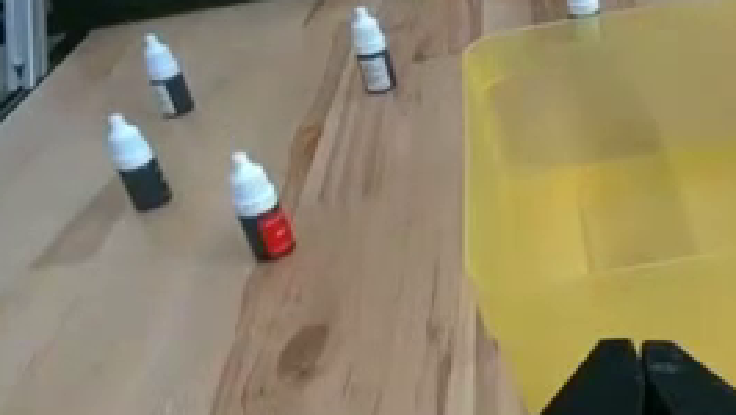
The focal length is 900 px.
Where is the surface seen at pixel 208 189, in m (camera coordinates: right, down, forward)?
(-0.079, -0.009, 0.496)

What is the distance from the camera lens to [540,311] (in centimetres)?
24.5

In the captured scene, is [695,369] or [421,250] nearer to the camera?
[695,369]

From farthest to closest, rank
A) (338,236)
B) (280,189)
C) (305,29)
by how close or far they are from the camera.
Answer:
(305,29) > (280,189) > (338,236)

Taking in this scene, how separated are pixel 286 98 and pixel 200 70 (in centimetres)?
10.7

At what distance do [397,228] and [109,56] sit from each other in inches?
15.67

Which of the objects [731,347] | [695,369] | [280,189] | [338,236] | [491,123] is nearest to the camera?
[695,369]

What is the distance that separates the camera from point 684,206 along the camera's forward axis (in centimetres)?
36.0

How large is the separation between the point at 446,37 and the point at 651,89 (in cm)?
23.0

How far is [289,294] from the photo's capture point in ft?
1.28

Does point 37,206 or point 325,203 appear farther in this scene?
point 37,206

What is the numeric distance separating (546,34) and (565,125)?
0.04 metres

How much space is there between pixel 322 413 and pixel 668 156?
193mm

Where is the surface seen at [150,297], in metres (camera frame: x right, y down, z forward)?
(-0.092, 0.039, 0.419)

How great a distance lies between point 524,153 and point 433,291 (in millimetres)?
83

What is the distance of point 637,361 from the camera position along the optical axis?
0.305 feet

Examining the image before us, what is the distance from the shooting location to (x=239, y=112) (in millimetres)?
576

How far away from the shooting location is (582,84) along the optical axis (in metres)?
0.39

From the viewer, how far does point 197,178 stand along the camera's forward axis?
51.0cm

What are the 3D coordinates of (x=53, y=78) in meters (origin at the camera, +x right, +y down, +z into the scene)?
(-0.222, -0.093, 0.714)

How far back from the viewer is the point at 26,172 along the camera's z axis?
1.892ft

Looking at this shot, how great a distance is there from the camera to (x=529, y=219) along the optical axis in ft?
1.25

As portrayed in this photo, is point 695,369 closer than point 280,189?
Yes
